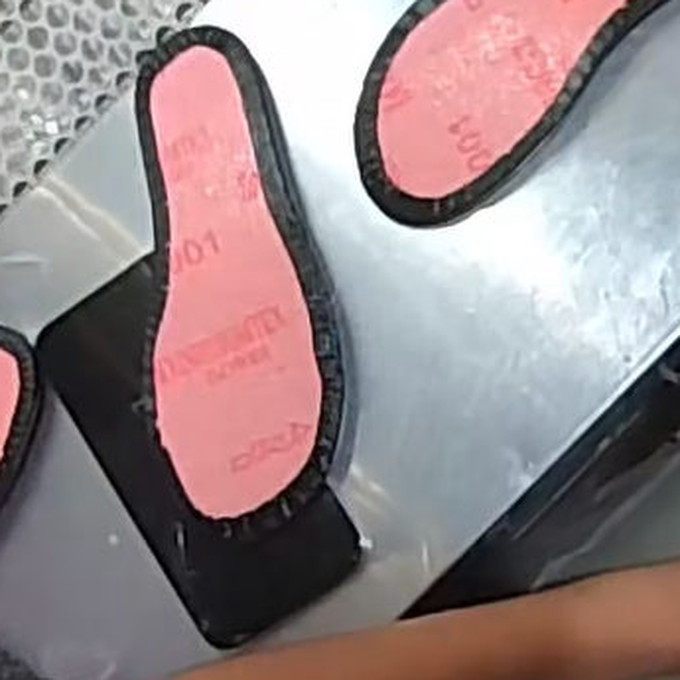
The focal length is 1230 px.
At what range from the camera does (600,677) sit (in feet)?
1.476

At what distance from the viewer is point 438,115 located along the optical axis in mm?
512

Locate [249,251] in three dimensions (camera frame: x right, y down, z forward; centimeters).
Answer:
(-3.6, -3.6, 50.9)

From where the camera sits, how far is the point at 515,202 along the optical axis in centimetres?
50.5

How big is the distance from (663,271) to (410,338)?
0.353 ft

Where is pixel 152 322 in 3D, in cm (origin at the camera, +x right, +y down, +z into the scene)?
(-7.6, -0.7, 51.2)

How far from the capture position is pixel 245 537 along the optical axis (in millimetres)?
498

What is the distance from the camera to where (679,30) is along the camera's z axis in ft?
1.649

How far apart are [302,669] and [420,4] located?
277 millimetres

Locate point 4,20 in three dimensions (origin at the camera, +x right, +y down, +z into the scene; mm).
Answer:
(-162, -155, 626)

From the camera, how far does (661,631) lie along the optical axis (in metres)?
0.448

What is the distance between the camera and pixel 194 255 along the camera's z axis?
0.514m

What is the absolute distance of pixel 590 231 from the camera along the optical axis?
1.630 feet

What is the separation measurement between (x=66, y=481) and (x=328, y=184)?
0.552 ft

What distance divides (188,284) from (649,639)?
232 millimetres

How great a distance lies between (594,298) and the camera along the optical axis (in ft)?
1.615
